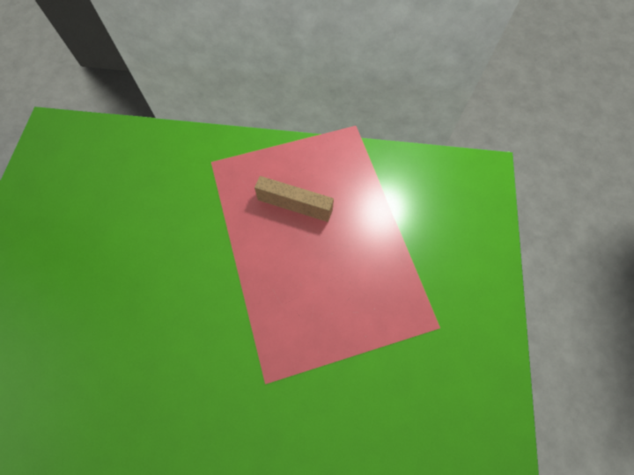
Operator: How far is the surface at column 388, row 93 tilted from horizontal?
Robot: 90°
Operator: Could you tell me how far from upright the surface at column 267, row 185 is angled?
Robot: 89°
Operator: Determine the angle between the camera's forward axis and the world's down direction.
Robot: 22°
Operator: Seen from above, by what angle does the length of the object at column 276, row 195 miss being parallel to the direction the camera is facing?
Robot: 72°
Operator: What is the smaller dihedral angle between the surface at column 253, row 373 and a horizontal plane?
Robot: 0°
